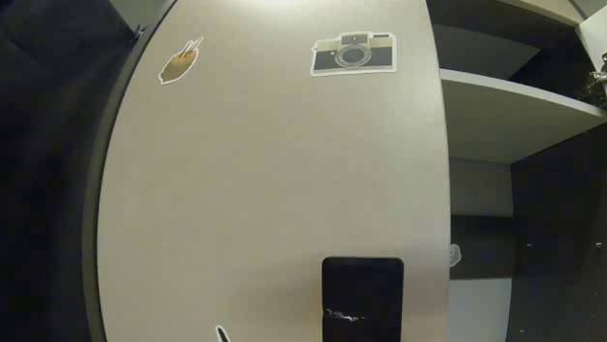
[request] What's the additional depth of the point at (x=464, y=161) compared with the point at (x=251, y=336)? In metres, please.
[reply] 0.332m
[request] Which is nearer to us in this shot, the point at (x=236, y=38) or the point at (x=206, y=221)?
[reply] The point at (x=206, y=221)
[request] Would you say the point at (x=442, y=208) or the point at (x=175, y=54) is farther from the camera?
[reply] The point at (x=175, y=54)
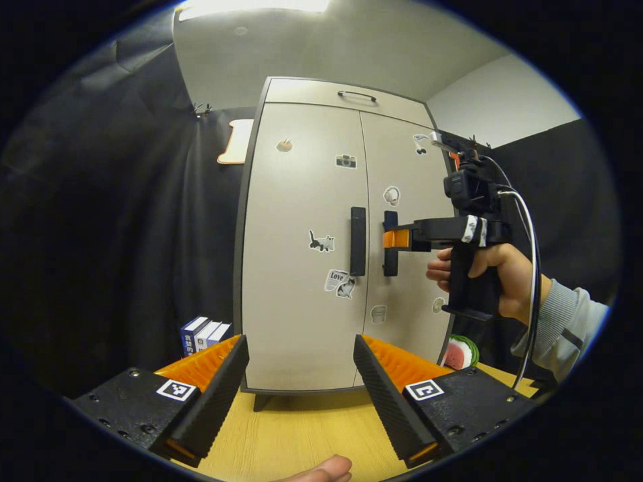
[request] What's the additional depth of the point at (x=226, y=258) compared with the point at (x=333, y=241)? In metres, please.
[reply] 0.382m
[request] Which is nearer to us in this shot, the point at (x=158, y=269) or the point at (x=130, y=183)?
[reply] The point at (x=130, y=183)
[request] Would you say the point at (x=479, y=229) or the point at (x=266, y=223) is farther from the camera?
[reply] The point at (x=266, y=223)
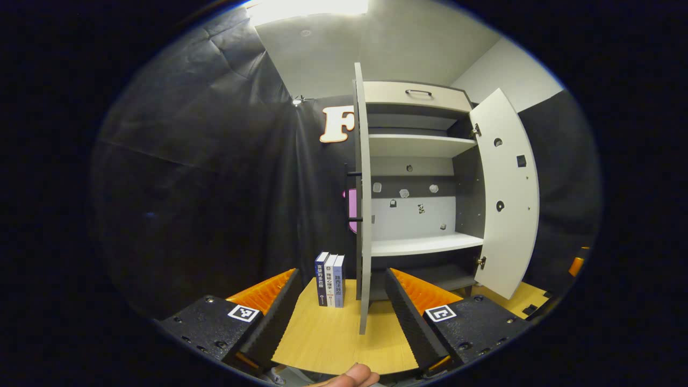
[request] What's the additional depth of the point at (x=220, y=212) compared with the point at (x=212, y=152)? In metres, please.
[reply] 0.054m
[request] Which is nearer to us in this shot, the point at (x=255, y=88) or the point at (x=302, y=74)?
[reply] The point at (x=255, y=88)
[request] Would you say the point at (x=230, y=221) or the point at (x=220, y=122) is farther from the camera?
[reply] The point at (x=230, y=221)
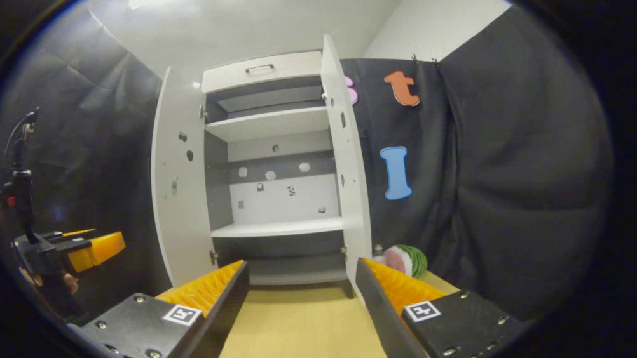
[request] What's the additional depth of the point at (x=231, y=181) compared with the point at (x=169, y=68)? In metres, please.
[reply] 0.525m
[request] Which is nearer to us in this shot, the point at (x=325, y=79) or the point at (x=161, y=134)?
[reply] The point at (x=161, y=134)
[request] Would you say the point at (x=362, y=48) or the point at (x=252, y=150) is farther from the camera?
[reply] The point at (x=362, y=48)
